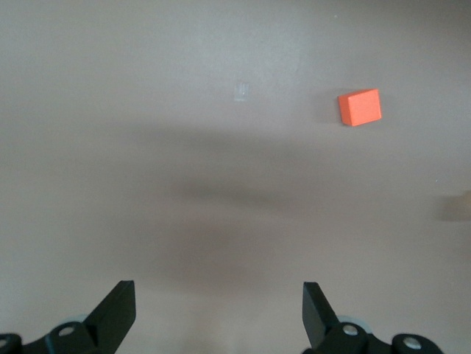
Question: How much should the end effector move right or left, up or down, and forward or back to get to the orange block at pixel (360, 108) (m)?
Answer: Right by 0.210 m, then up by 0.152 m, then forward by 0.313 m

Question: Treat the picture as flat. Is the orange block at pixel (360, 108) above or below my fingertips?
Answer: Above

